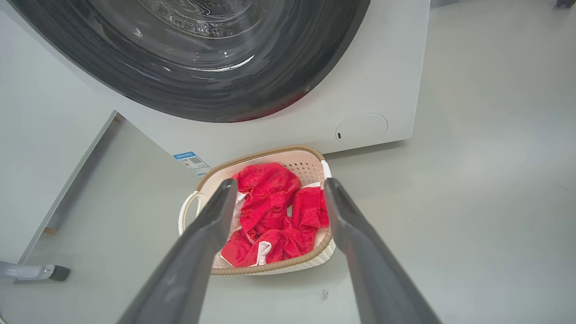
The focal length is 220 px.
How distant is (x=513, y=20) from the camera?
0.663 m

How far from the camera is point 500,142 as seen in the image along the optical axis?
475mm

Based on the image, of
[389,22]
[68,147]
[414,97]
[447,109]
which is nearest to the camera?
[389,22]

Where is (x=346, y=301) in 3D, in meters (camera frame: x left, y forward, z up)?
(-0.113, 0.427, -0.234)

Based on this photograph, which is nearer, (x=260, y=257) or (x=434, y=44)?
(x=260, y=257)

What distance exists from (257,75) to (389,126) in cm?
30.6

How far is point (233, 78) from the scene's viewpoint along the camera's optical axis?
0.385 meters

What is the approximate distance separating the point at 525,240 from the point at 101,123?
5.471 feet

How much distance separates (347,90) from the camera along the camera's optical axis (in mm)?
418

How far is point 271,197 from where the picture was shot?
44.8 centimetres

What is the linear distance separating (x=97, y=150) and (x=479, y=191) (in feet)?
5.651

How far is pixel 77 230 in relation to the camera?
35.71 inches

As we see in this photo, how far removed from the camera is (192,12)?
353 mm

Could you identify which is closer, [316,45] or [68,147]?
[316,45]

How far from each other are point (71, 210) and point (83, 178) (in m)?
0.211

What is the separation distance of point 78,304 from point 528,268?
114.6cm

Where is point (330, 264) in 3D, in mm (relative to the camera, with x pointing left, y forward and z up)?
(-89, 468, -178)

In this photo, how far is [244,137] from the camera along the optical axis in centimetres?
52.9

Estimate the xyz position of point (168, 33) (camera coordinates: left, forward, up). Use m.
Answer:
(0.200, 0.366, 0.247)

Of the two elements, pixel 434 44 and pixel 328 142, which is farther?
pixel 434 44

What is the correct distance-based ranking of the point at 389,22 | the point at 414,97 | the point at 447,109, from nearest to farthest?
the point at 389,22
the point at 414,97
the point at 447,109

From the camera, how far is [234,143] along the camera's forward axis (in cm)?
54.8

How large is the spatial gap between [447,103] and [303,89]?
44.8cm
